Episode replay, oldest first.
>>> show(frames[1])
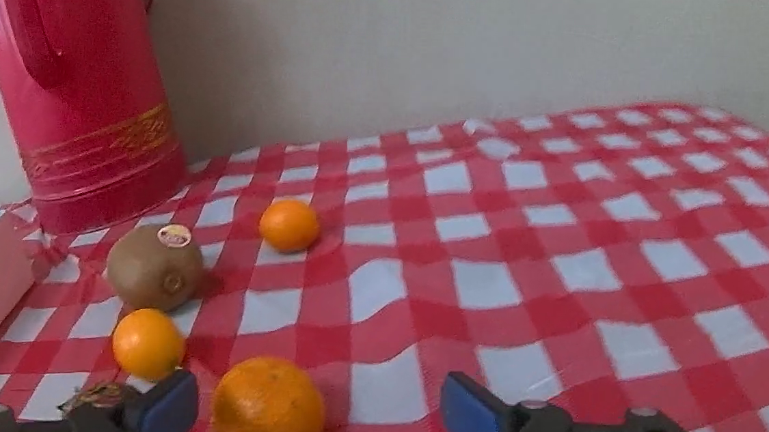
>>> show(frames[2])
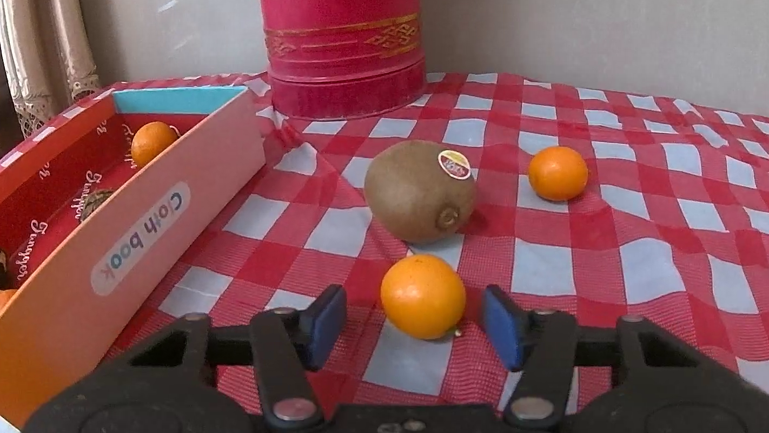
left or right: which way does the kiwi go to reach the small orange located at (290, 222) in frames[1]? right
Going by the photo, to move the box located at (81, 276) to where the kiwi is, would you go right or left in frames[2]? right
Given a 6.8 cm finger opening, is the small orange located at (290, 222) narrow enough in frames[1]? Yes.
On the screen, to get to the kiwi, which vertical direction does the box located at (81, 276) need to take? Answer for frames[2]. up
